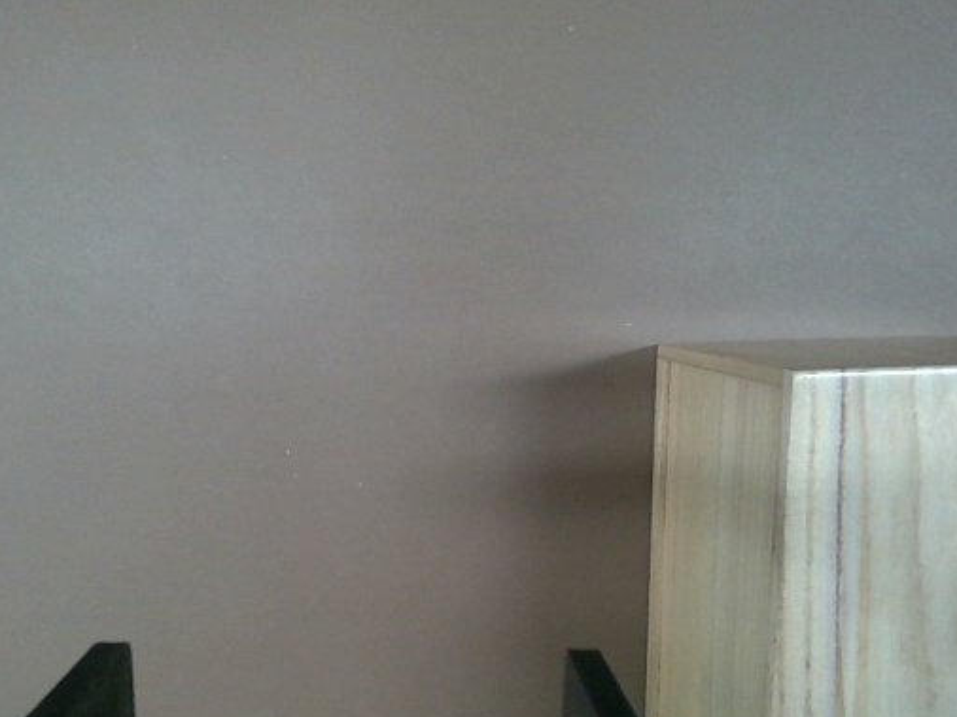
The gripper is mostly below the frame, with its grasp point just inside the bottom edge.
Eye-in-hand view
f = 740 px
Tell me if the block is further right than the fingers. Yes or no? Yes
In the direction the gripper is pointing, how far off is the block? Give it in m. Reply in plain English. I'd say 0.243 m.
